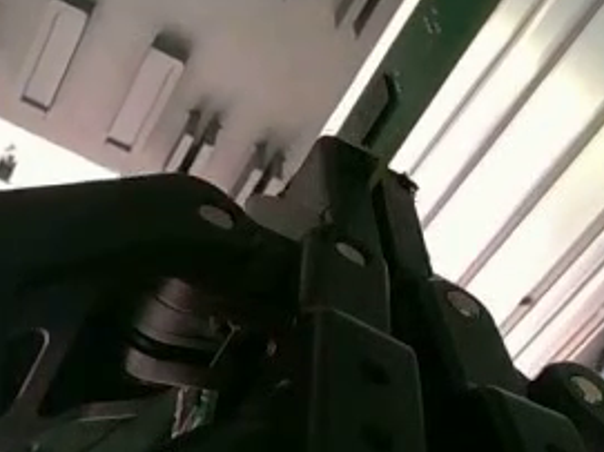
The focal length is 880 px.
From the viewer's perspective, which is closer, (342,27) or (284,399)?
(284,399)

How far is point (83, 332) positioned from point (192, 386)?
0.60 inches

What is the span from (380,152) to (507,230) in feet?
1.03

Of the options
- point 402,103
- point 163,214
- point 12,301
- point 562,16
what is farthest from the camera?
point 562,16

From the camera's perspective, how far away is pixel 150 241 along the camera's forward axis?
0.10 metres

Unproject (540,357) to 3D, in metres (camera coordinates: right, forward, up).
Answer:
(0.137, 0.505, -0.076)

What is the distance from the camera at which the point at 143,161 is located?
0.44m

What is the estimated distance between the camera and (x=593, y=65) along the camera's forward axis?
0.42 metres

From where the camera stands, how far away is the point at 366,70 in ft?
1.37

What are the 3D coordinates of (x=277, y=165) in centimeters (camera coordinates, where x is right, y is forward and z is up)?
(-1.2, 42.8, 2.9)

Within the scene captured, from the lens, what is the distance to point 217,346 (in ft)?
0.37

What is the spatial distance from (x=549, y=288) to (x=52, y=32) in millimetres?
288

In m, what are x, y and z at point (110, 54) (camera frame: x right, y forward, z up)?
(-0.089, 0.410, 0.079)

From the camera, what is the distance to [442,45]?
161 millimetres

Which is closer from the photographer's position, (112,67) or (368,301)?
(368,301)

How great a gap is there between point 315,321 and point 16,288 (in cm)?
3.2

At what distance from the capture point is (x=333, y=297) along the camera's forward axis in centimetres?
10.7

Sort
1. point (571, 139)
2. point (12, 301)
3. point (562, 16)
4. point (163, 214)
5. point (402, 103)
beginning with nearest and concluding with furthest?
point (12, 301), point (163, 214), point (402, 103), point (562, 16), point (571, 139)

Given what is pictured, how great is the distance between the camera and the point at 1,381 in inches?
2.93

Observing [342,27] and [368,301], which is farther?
[342,27]

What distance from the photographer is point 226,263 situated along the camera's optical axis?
0.11 meters

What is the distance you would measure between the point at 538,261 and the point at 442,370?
0.38 m

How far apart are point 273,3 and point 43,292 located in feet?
1.07
